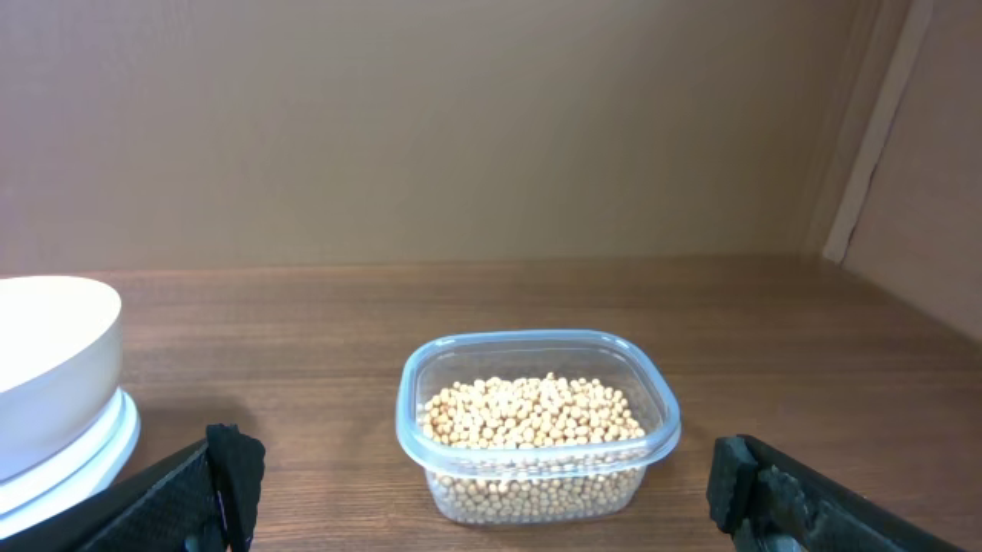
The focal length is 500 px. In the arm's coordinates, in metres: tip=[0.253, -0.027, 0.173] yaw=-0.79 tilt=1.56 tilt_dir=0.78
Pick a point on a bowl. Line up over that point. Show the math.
Bowl: pixel (54, 368)
Where the gripper would land: below the picture
Error right in the picture ≈ -0.226 m
Error up in the picture ≈ 0.139 m
Picture right, in the arm's axes = (cos(yaw), sin(yaw)) = (cos(-0.79), sin(-0.79)) = (0.704, -0.710)
Picture up, in the arm's axes = (-sin(yaw), cos(yaw)) = (0.710, 0.704)
Move = error right × picture right + error up × picture up = -0.226 × (0.704, -0.710) + 0.139 × (0.710, 0.704) = (-0.060, 0.258) m
Target = tip + move = (0.253, -0.027) + (-0.060, 0.258) = (0.193, 0.231) m
Length of the move = √((-0.060)² + 0.258²) = 0.265 m
Already lined up (within 0.02 m)? 0.265 ≥ 0.02, so no
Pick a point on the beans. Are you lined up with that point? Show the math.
Beans: pixel (530, 414)
Where the gripper would land: below the picture
Error right in the picture ≈ 0.029 m
Error up in the picture ≈ 0.175 m
Picture right, in the arm's axes = (cos(yaw), sin(yaw)) = (cos(-0.79), sin(-0.79)) = (0.704, -0.710)
Picture up, in the arm's axes = (-sin(yaw), cos(yaw)) = (0.710, 0.704)
Move = error right × picture right + error up × picture up = 0.029 × (0.704, -0.710) + 0.175 × (0.710, 0.704) = (0.145, 0.103) m
Target = tip + move = (0.253, -0.027) + (0.145, 0.103) = (0.398, 0.076) m
Length of the move = √(0.145² + 0.103²) = 0.178 m
Lined up (within 0.02 m)? 0.178 ≥ 0.02, so no
